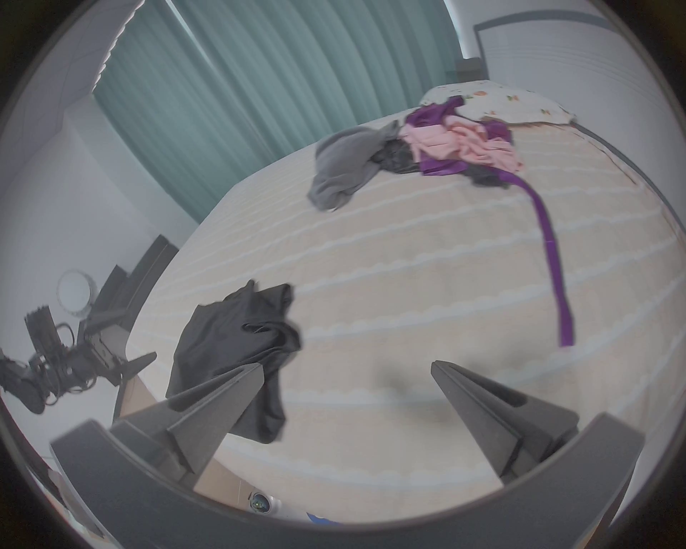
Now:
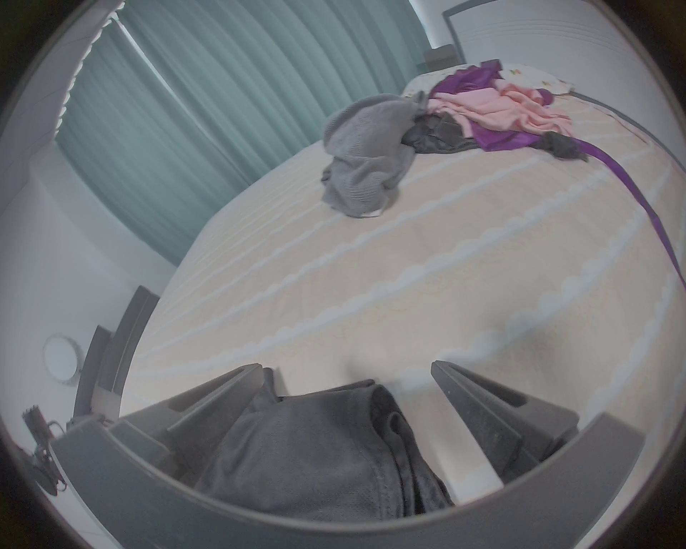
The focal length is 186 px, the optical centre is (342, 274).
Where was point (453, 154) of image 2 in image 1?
[400, 174]
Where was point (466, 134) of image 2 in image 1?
[416, 160]
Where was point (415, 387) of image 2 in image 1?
[305, 291]
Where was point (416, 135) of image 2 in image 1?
[383, 156]
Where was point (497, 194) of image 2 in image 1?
[398, 208]
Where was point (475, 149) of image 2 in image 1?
[417, 172]
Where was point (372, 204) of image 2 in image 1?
[328, 205]
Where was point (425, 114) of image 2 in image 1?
[394, 139]
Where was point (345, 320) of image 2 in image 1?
[292, 262]
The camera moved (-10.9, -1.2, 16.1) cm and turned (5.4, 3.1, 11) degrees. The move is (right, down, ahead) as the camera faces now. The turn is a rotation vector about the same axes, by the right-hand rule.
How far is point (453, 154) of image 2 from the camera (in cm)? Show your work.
In image 1: (400, 174)
Lens distortion: too large to triangulate
Estimated depth ≈ 23.7 cm
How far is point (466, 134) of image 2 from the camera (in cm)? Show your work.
In image 1: (416, 160)
Lens distortion: too large to triangulate
Estimated depth ≈ 22.3 cm
